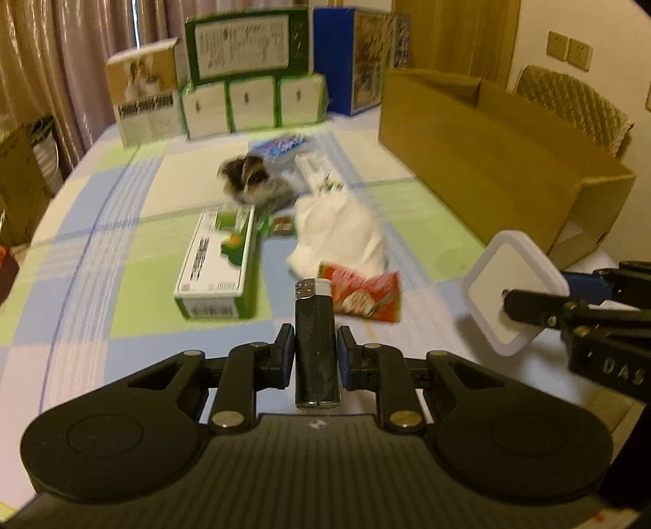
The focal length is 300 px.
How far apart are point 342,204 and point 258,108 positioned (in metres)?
0.334

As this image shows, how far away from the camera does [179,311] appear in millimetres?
242

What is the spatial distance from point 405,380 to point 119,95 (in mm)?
606

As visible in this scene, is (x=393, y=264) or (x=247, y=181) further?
(x=247, y=181)

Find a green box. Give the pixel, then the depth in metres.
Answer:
(217, 262), 0.241 metres

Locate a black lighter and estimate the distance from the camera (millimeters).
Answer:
[316, 346], 147 millimeters

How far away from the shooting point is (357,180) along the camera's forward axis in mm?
393

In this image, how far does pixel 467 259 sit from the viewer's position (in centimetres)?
29.1

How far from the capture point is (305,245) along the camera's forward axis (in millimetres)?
267

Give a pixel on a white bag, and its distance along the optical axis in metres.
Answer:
(341, 232), 0.256 metres

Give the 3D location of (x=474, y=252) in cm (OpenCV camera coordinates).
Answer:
(17.0, -0.7, 29.9)

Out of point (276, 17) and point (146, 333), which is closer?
point (146, 333)

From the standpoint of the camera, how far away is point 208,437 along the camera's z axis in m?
0.055

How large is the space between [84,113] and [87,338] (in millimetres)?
1541

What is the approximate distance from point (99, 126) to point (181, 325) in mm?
1570

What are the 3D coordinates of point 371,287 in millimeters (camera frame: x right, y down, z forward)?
(42, 22, 231)

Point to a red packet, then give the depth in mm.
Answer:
(363, 294), 231 mm

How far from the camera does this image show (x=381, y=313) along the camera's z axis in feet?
0.768

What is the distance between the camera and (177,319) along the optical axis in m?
0.236

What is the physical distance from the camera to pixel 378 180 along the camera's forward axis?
0.396 meters

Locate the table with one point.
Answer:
[81,285]

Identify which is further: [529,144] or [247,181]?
[247,181]
